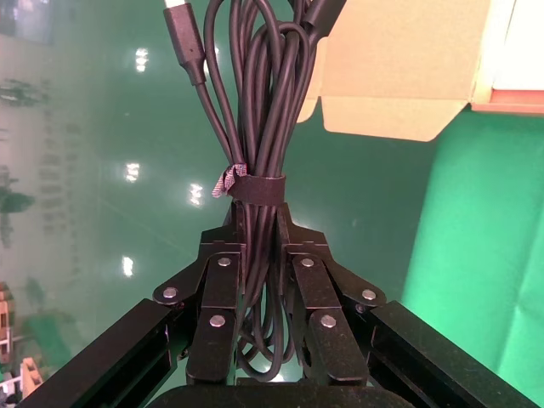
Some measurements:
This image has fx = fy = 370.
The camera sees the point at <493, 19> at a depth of 15 inches.
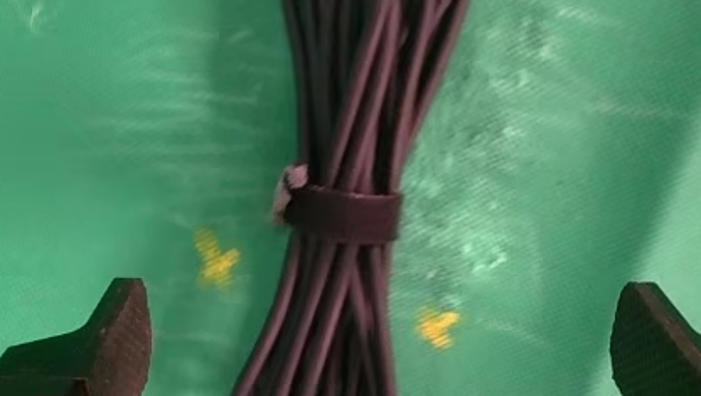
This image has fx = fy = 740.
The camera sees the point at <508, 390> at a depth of 8 inches.
